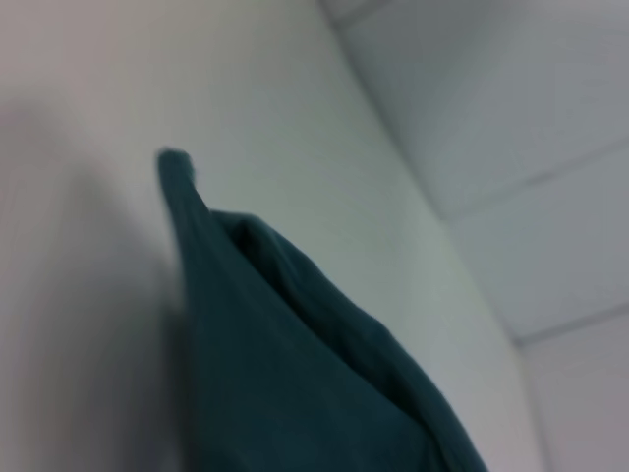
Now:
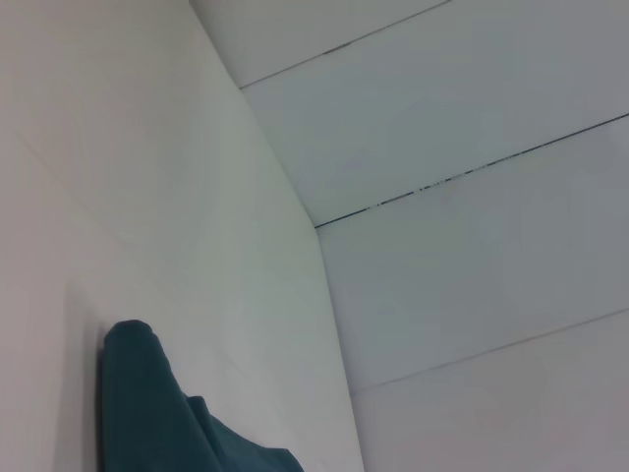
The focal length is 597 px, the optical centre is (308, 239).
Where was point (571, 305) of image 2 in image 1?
out of view
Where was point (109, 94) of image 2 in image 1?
[352, 266]
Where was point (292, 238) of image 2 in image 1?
[502, 366]
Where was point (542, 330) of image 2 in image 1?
out of view
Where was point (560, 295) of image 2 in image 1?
out of view
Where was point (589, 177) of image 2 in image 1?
out of view
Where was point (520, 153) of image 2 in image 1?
out of view
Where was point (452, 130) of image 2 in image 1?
out of view
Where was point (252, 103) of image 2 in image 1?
[456, 234]
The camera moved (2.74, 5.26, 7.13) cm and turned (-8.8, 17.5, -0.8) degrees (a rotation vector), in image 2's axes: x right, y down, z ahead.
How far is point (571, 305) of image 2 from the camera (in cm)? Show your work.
Match in image 1: out of view, so can't triangulate
Depth: about 92.1 cm
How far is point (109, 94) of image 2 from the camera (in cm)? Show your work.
Match in image 1: (352, 266)
Lens distortion: small
Corrected for the turn = (352, 266) rotated by (8.8, -17.5, 0.8) degrees = (167, 172)
Shift in y = 172 - 94 = 78 px
Pixels from centre = 172 - 239 = -67 px
Depth = (focal length * move down - pixels from centre * move ahead) / shift = (597 * 5.26 - (-67) * 7.13) / 78 = (3140.22 - (-477.71)) / 78 = 3617.93 / 78 = 46.4 cm
